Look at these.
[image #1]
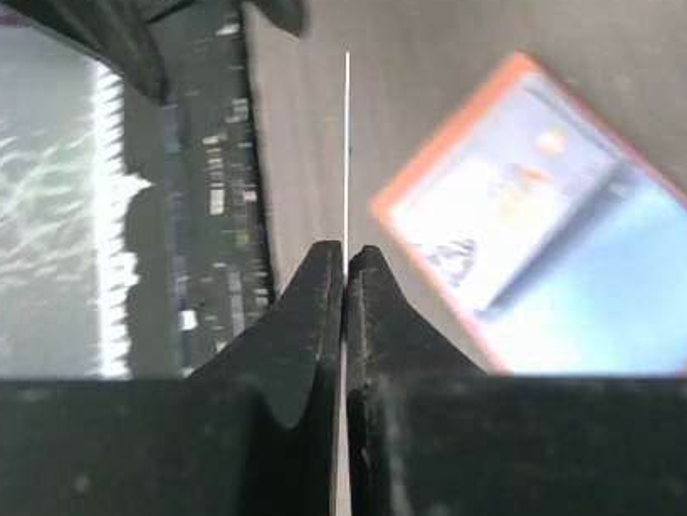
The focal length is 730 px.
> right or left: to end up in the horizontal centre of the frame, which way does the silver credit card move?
Left
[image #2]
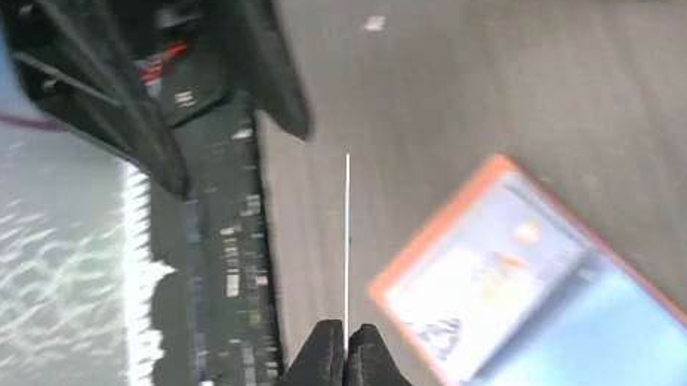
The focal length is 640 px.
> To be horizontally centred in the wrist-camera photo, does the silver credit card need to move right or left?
Left
